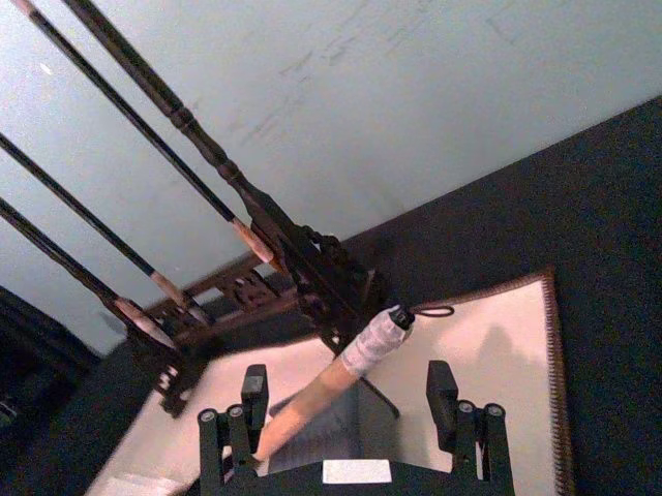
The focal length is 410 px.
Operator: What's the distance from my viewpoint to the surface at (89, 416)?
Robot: around 66.0cm
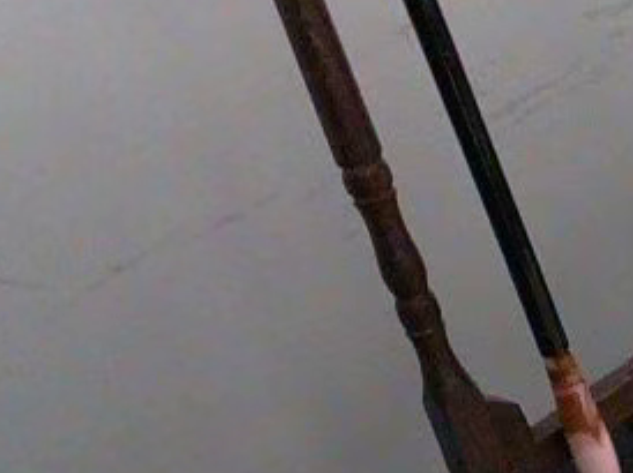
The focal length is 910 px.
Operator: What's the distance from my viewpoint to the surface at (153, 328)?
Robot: around 39.1cm
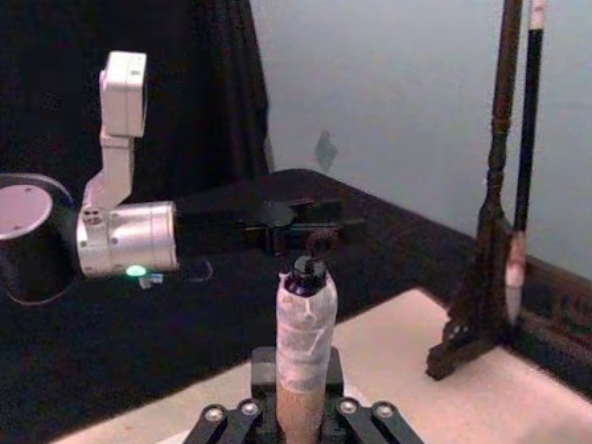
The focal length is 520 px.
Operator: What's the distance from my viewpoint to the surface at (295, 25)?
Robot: around 86.0cm
